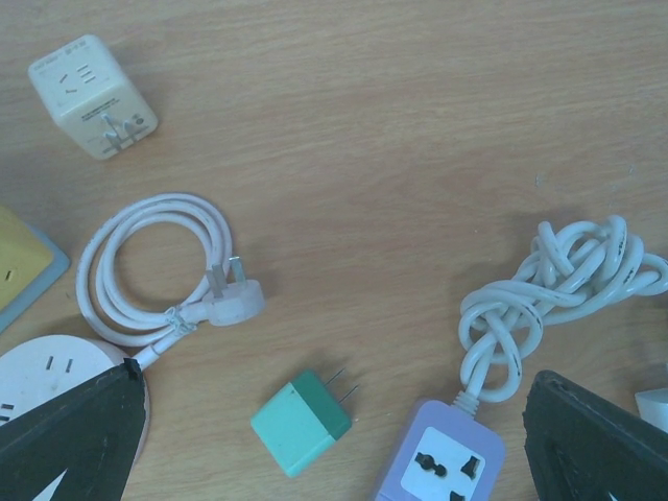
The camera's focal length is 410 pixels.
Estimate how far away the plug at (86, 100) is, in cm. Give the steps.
Real size ≈ 5.6 cm
Endpoints: (55, 123), (124, 74)
Apparent size = √((124 - 55)² + (123 - 74)²) = 85 px
Depth = focal length · real size / apparent size = 410 · 5.6 / 85 = 27.0 cm
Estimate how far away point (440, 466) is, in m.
0.209
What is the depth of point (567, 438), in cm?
7.8
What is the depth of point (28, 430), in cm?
6.3
